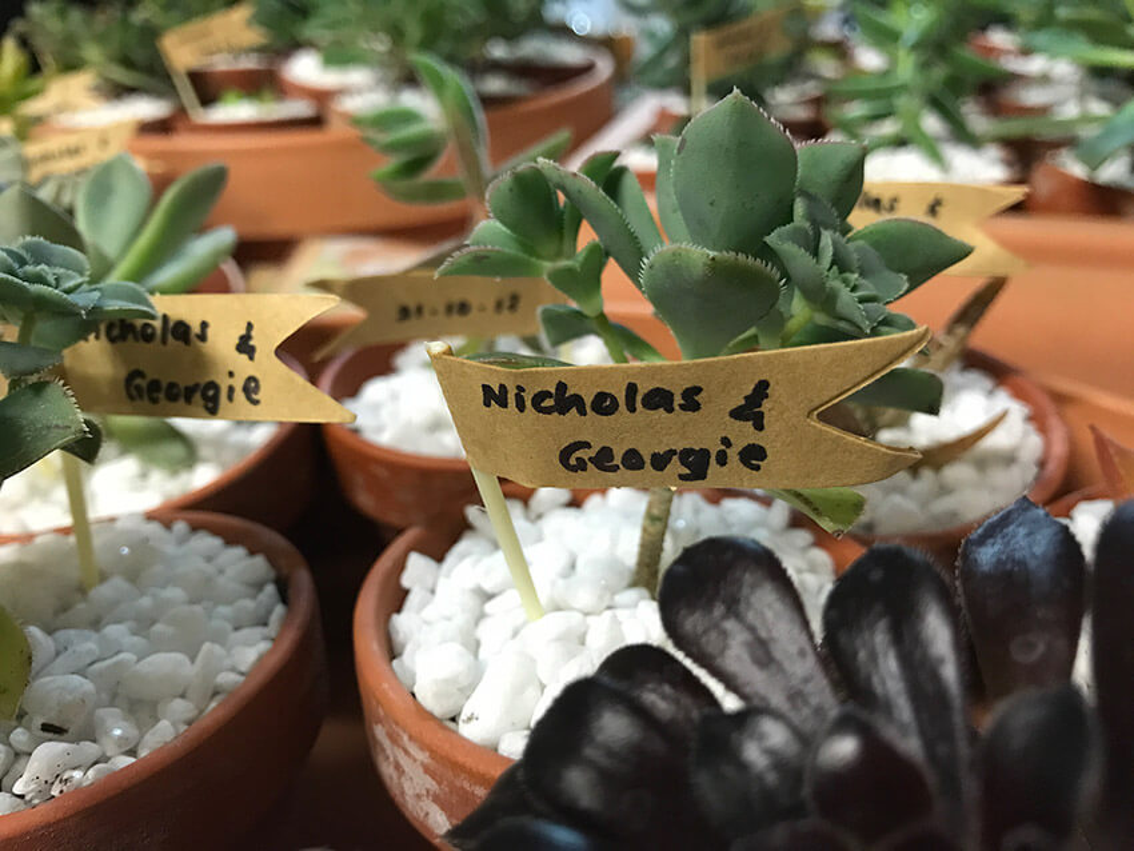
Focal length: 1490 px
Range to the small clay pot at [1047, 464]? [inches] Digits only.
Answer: 9.3
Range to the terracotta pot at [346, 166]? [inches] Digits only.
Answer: 15.5
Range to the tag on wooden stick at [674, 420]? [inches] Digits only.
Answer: 6.8
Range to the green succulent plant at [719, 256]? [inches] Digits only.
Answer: 6.4
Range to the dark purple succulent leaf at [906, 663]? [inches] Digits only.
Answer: 5.9
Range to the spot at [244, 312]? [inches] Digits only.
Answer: 8.0
